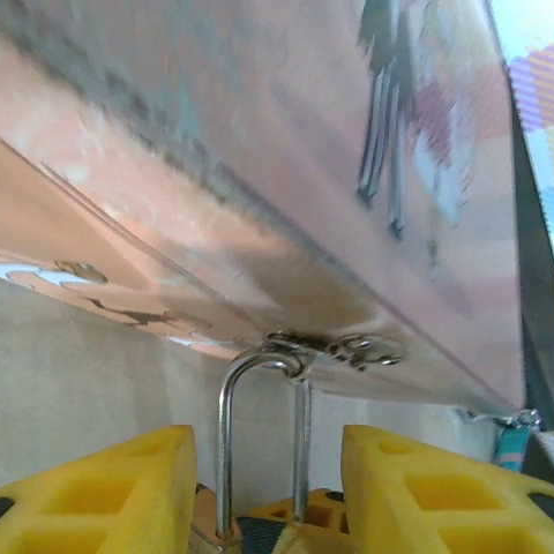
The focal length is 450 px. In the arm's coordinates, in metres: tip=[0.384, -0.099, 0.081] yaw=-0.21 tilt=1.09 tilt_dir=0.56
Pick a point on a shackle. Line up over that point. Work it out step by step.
Shackle: at (225, 444)
Going straight down, the gripper lands at: (94, 431)
Gap right in the picture: about 0.019 m
Gap up in the picture: about -0.003 m
Picture right, in the arm's axes = (cos(yaw), sin(yaw)) = (cos(-0.21), sin(-0.21)) = (0.978, -0.208)
Picture up, in the arm's axes = (-sin(yaw), cos(yaw)) = (0.208, 0.978)
Move = gap right * picture right + gap up * picture up = 0.019 * (0.978, -0.208) + (-0.003) * (0.208, 0.978) = (0.018, -0.007) m
Target = tip + move = (0.384, -0.099) + (0.018, -0.007) = (0.402, -0.106) m
Length of the move = sqrt(0.018^2 + (-0.007)^2) = 0.019 m
Lined up already (within 0.02 m)? 0.019 < 0.02, so yes
